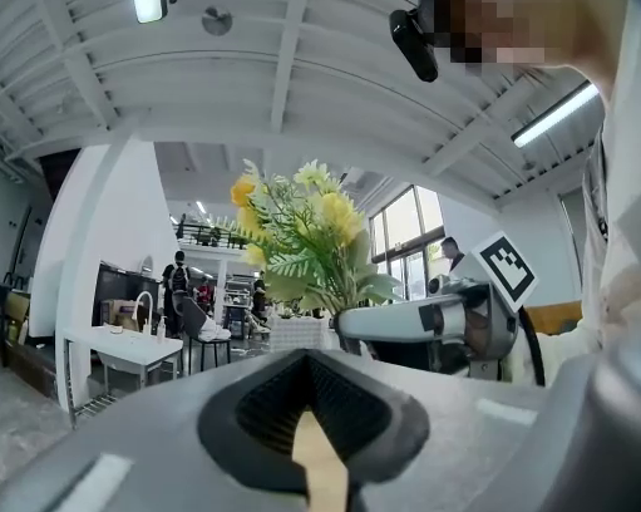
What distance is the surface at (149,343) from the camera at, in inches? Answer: The camera is 34.8 in from the surface at (149,343).
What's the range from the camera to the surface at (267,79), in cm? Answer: Roughly 120.9 cm from the viewpoint.
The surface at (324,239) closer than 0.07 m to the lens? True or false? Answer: False.
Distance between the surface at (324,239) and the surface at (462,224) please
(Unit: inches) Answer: Estimated: 175.1 in.
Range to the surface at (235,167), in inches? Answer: 258.9 in or so.
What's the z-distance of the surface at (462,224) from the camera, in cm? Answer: It's roughly 345.3 cm from the lens.
